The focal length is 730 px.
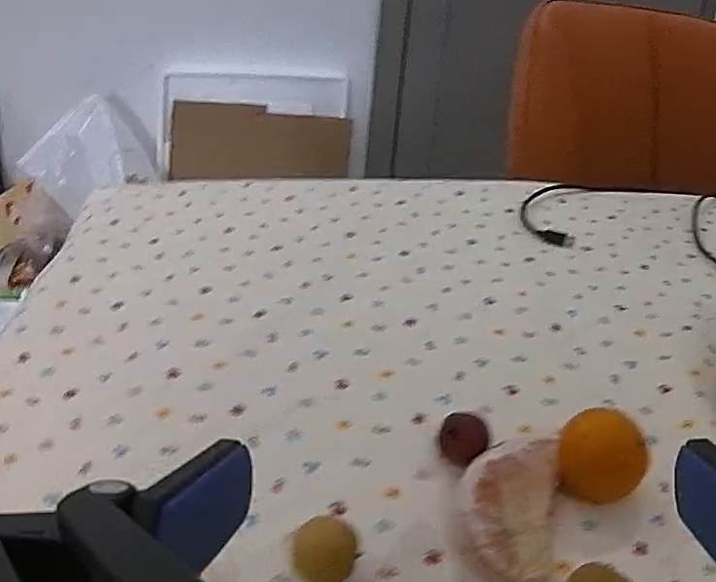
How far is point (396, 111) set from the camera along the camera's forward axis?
1.802m

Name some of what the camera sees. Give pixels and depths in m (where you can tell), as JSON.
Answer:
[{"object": "orange chair", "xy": [660, 104], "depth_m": 0.806}, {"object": "peeled pomelo segment", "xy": [511, 519], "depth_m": 0.279}, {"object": "black cable", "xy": [552, 237]}, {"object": "dark red small fruit", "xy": [463, 438], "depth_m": 0.320}]

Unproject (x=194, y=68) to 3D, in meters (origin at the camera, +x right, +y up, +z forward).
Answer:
(-0.422, 0.549, 1.733)

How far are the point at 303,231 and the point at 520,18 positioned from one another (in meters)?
1.394

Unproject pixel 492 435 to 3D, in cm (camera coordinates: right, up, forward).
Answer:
(6.1, -6.6, 32.5)

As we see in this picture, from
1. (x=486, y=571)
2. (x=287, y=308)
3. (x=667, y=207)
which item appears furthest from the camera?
(x=667, y=207)

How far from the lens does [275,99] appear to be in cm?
175.2

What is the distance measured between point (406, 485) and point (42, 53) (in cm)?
174.7

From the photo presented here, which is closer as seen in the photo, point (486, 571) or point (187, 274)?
point (486, 571)

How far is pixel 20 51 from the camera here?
1.671 m

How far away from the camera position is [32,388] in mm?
356

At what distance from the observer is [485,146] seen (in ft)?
6.093

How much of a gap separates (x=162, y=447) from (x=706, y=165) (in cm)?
75.4

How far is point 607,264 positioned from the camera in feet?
1.683

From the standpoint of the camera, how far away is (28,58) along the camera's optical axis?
5.521 ft

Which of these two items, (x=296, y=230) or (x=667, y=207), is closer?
(x=296, y=230)

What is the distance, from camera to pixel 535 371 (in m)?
0.396

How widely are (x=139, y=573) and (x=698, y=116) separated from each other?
0.890 m
